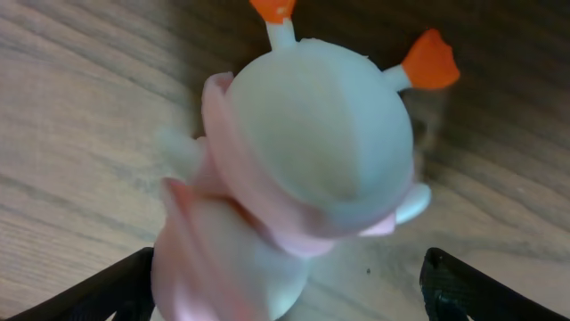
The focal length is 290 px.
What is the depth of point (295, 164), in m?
0.070
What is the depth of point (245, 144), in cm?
7.2
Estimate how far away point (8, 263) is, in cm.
16.0
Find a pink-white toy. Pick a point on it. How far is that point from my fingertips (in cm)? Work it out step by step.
Where the fingertips would meet: pixel (284, 263), depth ≈ 9.5 cm
Pink-white toy: pixel (296, 170), depth ≈ 7.0 cm
Ahead = object depth - fingertip depth = 7.0 - 9.5 = -2.5 cm
Right of the fingertips ≈ 0.3 cm
Down from the fingertips ≈ -3.1 cm
Distance = √(ahead² + right² + down²) = √((-2.5)² + 0.3² + (-3.1)²) = 4.0 cm
